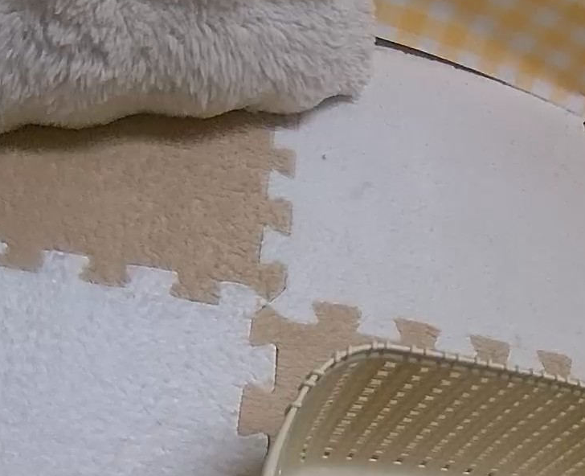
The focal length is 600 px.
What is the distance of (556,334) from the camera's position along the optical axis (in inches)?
13.67

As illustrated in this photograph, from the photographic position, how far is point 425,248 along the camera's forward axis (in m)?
0.360

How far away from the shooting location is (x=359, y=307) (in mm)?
320

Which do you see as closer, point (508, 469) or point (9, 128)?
point (508, 469)

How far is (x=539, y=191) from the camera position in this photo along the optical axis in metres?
0.433

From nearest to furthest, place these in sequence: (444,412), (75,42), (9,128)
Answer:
(444,412), (75,42), (9,128)

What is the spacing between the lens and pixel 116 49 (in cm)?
28.9

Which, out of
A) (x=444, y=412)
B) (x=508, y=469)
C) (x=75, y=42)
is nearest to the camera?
(x=444, y=412)

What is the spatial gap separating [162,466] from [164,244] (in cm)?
12.0

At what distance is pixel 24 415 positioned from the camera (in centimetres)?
23.6

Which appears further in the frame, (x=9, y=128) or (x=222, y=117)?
(x=222, y=117)

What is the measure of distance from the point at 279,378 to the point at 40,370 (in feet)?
0.370

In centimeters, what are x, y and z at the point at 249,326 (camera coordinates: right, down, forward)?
(-2.1, 4.4, 29.5)

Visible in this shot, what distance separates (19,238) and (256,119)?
174 millimetres

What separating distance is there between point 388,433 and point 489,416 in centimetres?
4.3

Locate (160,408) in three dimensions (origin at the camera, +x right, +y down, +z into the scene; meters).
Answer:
(-0.059, 0.075, 0.256)

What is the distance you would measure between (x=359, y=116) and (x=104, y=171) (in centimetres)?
18.6

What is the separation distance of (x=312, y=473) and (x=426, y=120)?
29.2 centimetres

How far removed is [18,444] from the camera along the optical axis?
0.746 feet

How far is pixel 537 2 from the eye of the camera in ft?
1.449

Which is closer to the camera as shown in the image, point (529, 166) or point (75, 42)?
point (75, 42)

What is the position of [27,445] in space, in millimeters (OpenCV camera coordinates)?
(-114, 85, 229)

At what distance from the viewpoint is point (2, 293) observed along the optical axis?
10.65 inches
